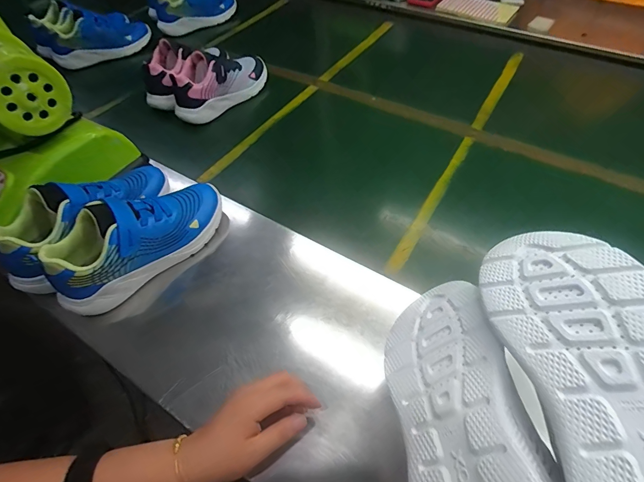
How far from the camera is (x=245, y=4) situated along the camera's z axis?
3.249 feet

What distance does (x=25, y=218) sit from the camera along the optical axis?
46.2 cm

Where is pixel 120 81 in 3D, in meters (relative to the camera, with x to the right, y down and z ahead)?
(-0.466, -0.372, 0.846)

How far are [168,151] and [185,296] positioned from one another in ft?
1.264

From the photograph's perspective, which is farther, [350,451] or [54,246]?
[54,246]

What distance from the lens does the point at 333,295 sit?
1.048 meters

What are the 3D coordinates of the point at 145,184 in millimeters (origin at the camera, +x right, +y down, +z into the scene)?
(-256, -82, 525)

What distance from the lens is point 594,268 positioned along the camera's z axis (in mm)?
216

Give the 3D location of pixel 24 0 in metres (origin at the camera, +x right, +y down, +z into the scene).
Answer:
(-0.988, -0.803, 1.230)

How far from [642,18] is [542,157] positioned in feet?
2.329

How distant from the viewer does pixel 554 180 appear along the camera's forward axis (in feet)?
2.018

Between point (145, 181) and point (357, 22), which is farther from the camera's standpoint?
point (357, 22)

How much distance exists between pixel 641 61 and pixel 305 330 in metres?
1.006

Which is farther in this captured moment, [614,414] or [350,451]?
[350,451]

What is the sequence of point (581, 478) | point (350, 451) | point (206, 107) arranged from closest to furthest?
point (581, 478)
point (350, 451)
point (206, 107)

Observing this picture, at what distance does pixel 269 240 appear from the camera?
101.7 cm

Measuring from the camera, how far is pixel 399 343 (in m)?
0.290

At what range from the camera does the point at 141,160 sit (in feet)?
1.979

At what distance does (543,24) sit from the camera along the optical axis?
0.807 m

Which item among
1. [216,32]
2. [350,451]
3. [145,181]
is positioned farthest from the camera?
[216,32]

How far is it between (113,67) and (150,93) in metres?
0.269

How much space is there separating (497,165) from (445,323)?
0.456 meters
